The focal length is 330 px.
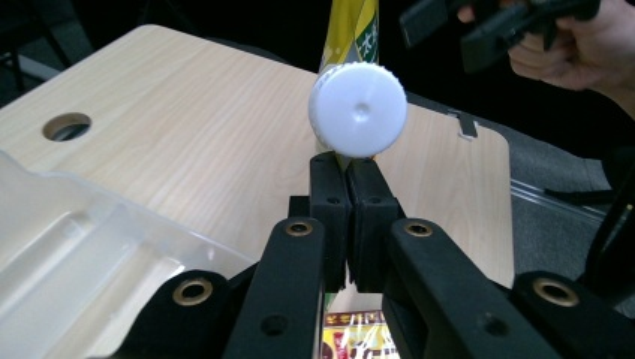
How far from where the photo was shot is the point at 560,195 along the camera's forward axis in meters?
1.251

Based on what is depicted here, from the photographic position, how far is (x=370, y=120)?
3.47 inches

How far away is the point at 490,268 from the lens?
0.327 m

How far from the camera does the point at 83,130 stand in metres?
0.379

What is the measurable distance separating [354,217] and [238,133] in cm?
33.9

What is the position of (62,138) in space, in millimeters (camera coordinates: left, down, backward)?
(292, -48, -369)

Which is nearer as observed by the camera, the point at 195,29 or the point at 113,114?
the point at 113,114

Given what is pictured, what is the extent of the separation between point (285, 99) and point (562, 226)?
1264mm

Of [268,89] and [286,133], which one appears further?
[268,89]

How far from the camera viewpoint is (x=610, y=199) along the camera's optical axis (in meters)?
1.165

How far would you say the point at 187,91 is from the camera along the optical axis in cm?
44.0

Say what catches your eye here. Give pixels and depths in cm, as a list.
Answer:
- white cap [358, 109]: 8.7 cm

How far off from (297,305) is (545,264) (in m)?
1.342

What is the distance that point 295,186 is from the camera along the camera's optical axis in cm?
36.1

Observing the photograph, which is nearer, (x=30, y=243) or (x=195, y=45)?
(x=30, y=243)

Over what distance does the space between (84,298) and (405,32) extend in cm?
32.5

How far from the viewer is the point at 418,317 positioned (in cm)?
7.1

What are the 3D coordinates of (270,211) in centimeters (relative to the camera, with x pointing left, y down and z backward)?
(4.9, 3.3, -33.6)
